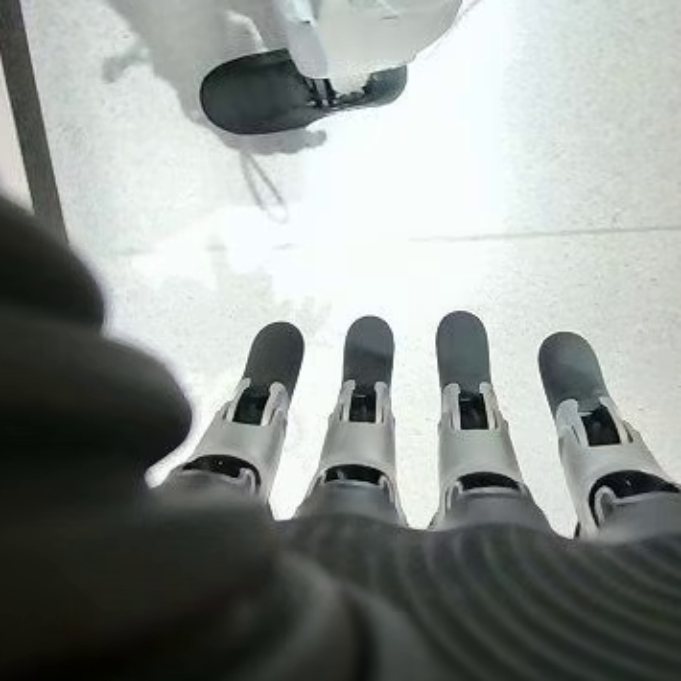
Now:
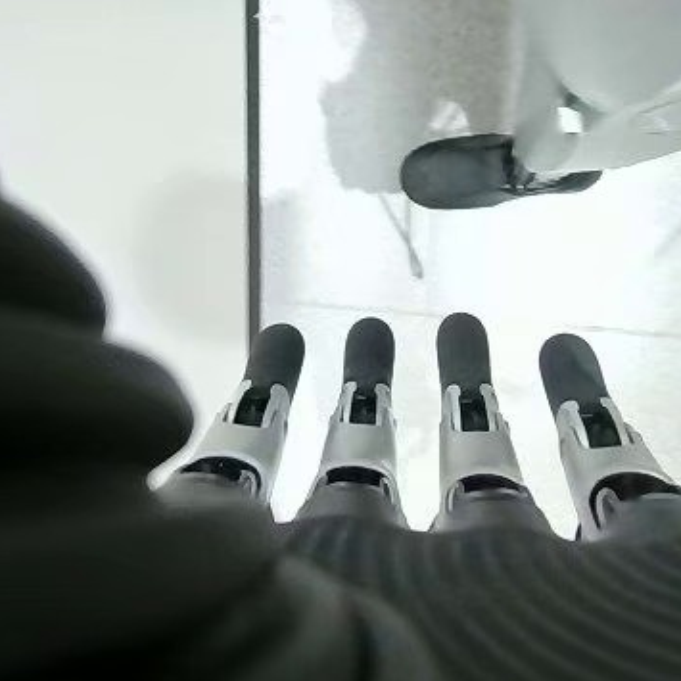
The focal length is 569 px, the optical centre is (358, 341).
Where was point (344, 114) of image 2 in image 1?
[126, 36]
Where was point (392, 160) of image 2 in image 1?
[189, 84]
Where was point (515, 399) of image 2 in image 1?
hidden
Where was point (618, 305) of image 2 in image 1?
[437, 214]
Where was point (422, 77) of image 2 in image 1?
out of view
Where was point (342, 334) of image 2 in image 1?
[171, 279]
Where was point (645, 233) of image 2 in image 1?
[452, 139]
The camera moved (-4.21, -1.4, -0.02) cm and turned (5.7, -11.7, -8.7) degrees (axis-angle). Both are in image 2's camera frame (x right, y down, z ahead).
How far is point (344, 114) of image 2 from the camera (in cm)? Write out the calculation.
Same point in image 1: (126, 36)
Lens distortion: small
Corrected for the turn = (126, 36) rotated by (-5.7, 11.7, 8.7) degrees = (299, 98)
Parallax in x = 299 - 344 = -45 px
Pixels from centre = 299 - 358 = -59 px
Depth = (focal length × move right - pixels from centre × move ahead) / parallax = (569 × (-4.21) - (-59) × (-0.02)) / (-45) = (-2395.49 - 1.18) / (-45) = -2396.67 / (-45) = 53.3 cm
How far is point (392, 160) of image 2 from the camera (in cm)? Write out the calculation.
Same point in image 1: (189, 84)
Lens distortion: small
Corrected for the turn = (189, 84) rotated by (-5.7, 11.7, 8.7) degrees = (347, 144)
Parallax in x = 347 - 392 = -45 px
Pixels from centre = 347 - 358 = -11 px
Depth = (focal length × move right - pixels from centre × move ahead) / parallax = (569 × (-4.21) - (-11) × (-0.02)) / (-45) = (-2395.49 - 0.22) / (-45) = -2395.71 / (-45) = 53.2 cm
